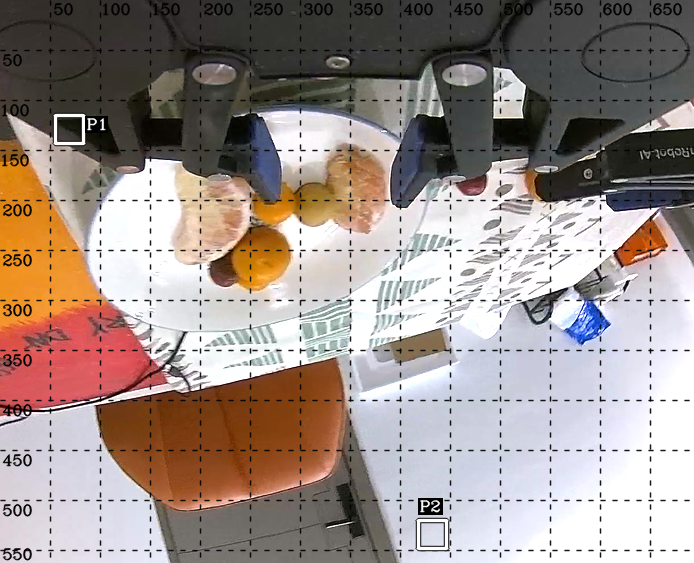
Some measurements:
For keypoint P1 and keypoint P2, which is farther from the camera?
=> Keypoint P2
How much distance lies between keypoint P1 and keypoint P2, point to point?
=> 1796 millimetres
